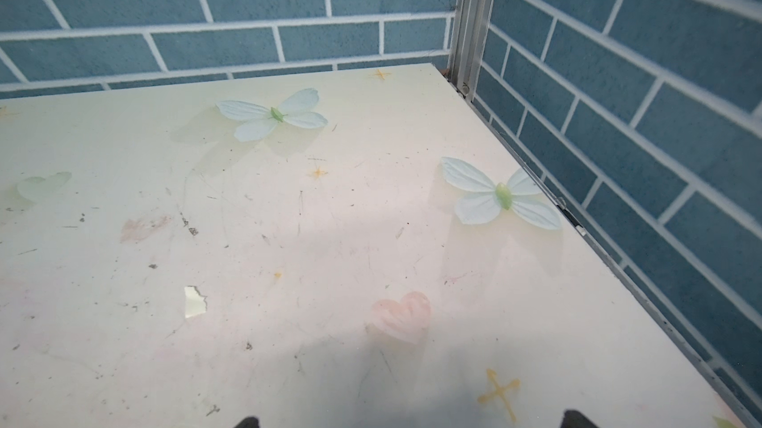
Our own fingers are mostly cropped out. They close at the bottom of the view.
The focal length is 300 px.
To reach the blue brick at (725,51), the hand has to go right.
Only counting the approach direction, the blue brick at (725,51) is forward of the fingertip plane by 15.6 cm.
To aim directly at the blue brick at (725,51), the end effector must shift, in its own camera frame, up.
